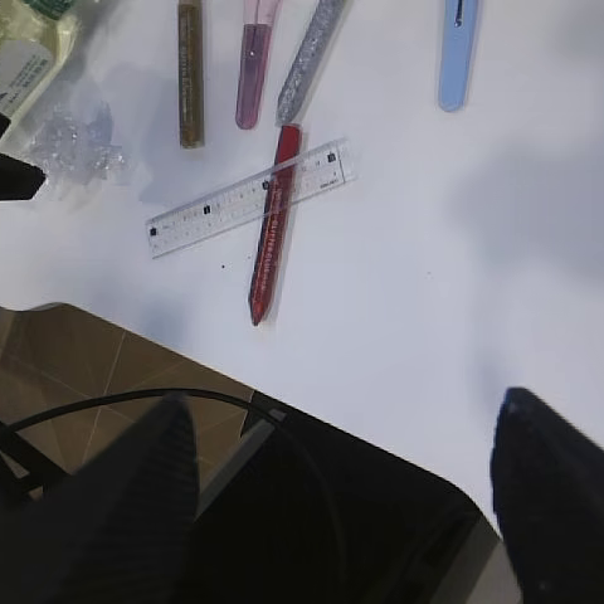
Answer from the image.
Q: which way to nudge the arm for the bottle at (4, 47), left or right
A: left
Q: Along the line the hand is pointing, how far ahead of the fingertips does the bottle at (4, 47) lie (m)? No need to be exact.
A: roughly 0.38 m
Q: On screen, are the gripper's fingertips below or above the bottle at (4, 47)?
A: below
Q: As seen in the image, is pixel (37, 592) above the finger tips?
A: no
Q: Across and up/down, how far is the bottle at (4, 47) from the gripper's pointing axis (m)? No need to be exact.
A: left 0.23 m, up 0.04 m
